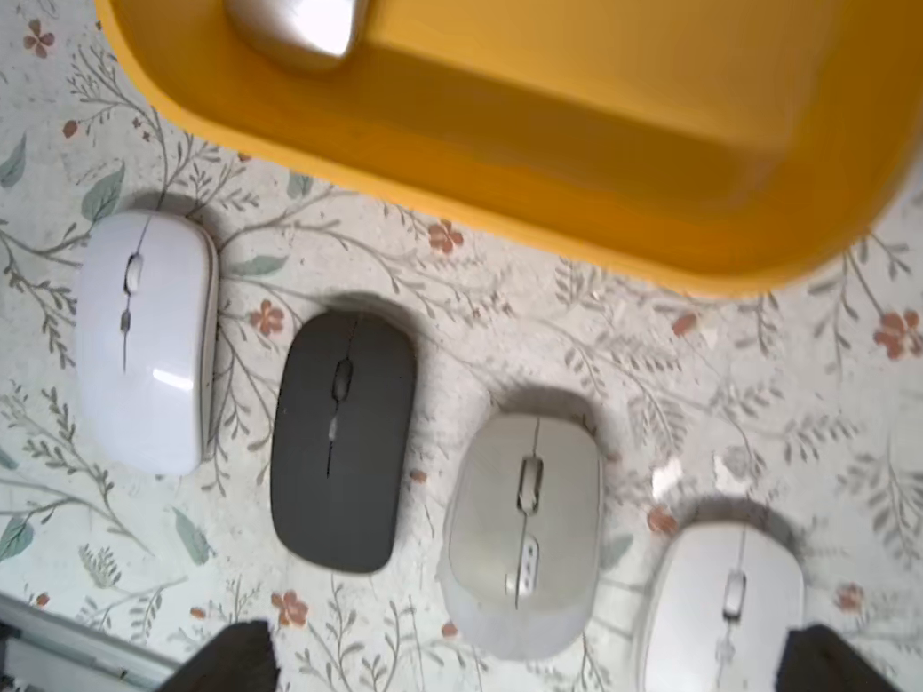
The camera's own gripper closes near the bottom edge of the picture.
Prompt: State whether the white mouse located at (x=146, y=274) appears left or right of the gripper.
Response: Left

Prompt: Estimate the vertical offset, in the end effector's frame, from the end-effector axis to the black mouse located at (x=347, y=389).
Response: Down 47 mm

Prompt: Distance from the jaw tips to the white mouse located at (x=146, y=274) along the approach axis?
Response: 165 mm

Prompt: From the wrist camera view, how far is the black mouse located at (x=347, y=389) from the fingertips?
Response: 170 mm

